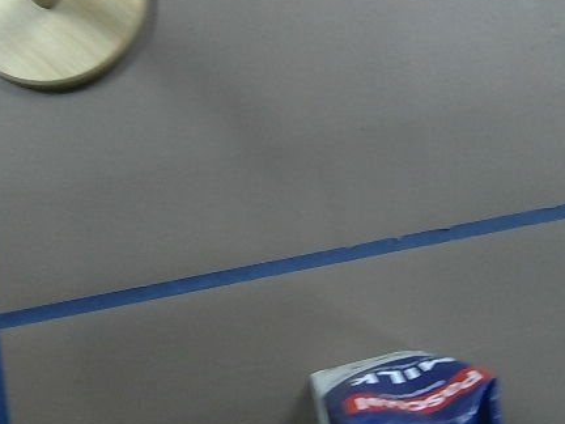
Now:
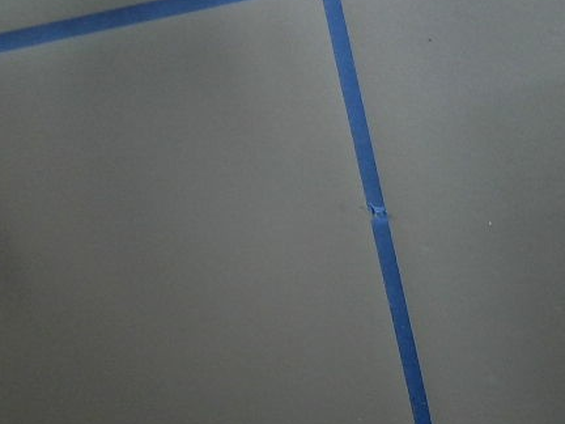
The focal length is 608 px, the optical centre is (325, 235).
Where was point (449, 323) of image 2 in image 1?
out of view
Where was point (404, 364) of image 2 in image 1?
out of view
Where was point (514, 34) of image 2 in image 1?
[158, 376]
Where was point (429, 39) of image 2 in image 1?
[81, 380]
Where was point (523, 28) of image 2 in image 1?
[167, 370]
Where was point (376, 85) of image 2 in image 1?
[30, 420]
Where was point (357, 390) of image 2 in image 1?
out of view
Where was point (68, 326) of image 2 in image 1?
out of view
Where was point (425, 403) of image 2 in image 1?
out of view
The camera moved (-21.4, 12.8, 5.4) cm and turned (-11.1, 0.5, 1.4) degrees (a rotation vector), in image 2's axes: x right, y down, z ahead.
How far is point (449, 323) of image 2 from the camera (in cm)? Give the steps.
Same point in image 1: out of view, so can't triangulate
Depth ≈ 35.0 cm
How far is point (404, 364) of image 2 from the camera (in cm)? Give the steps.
Same point in image 1: out of view, so can't triangulate
Depth ≈ 35.0 cm
